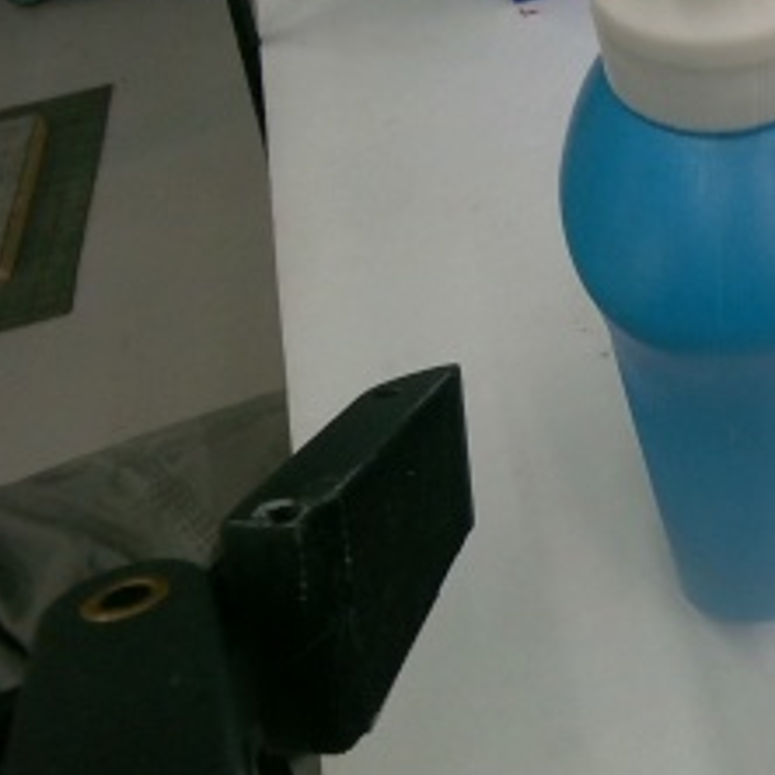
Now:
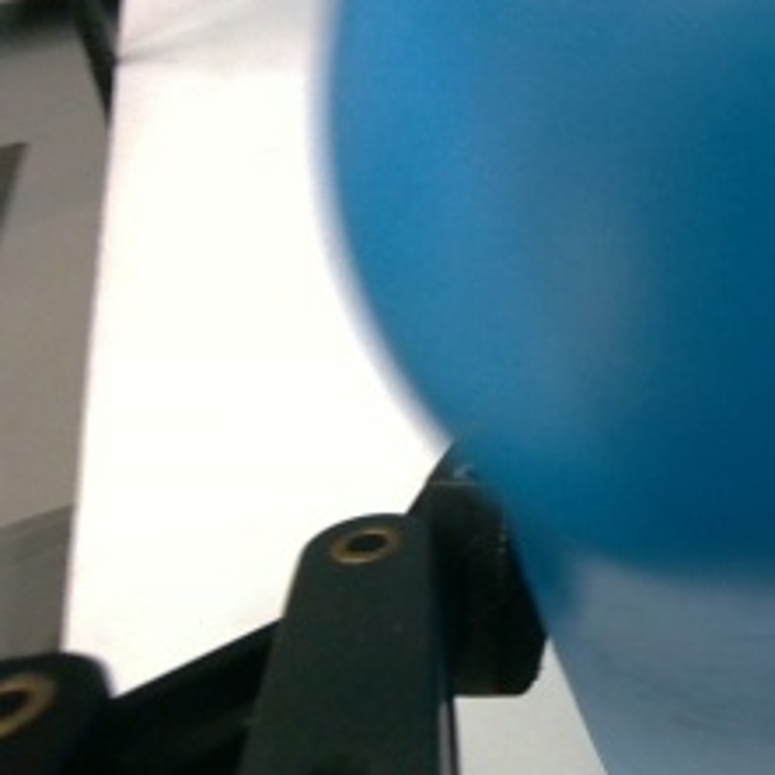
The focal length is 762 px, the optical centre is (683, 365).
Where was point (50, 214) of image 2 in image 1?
[139, 154]
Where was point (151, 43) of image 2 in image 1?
[282, 27]
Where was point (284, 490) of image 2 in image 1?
hidden
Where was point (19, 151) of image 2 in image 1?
[108, 93]
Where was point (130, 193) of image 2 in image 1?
[286, 159]
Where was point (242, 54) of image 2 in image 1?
[356, 37]
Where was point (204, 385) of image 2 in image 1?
[363, 309]
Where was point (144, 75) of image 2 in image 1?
[280, 54]
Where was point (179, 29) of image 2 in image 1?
[302, 15]
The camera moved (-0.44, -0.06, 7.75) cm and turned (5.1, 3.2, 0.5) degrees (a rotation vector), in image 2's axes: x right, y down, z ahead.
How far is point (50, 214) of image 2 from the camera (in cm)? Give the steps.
Same point in image 1: (139, 154)
Lens distortion: small
With the camera's turn undone = (139, 154) rotated by (-5.1, -3.2, -0.5) degrees = (83, 223)
Shift in x = 83 - 50 = 33 px
Pixels from centre = 83 - 683 = -600 px
Depth = (focal length × move right - pixels from centre × move ahead) / shift = (762 × (-0.44) - (-600) × 7.75) / 33 = (-335.28 - (-4650)) / 33 = 4314.72 / 33 = 130.7 cm
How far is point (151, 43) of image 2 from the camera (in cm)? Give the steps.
Same point in image 1: (282, 27)
Lens distortion: small
With the camera's turn undone = (282, 27) rotated by (-5.1, -3.2, -0.5) degrees = (239, 100)
Shift in x = 239 - 151 = 88 px
Pixels from centre = 239 - 683 = -444 px
Depth = (focal length × move right - pixels from centre × move ahead) / shift = (762 × (-0.44) - (-444) × 7.75) / 88 = (-335.28 - (-3441)) / 88 = 3105.72 / 88 = 35.3 cm
